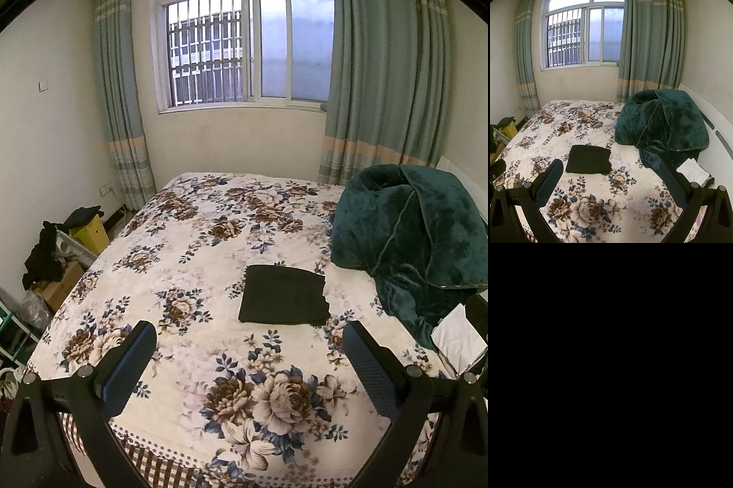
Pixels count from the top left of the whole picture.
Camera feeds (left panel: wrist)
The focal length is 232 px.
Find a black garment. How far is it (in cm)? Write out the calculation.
Position in the image: (283, 295)
Edge pixels: (243, 292), (324, 297)
Apparent size = √((324 - 243)² + (297 - 292)²) = 81 px
True size ≈ 30.7 cm
Distance from the camera = focal length × true size / apparent size = 232 × 30.7 / 81 = 87.9 cm
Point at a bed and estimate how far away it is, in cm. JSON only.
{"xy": [208, 375], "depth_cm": 61.6}
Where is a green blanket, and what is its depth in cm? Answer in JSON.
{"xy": [411, 241], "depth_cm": 80.0}
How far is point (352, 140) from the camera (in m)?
1.311
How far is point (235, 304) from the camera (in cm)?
80.9
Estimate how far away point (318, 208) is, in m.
1.220
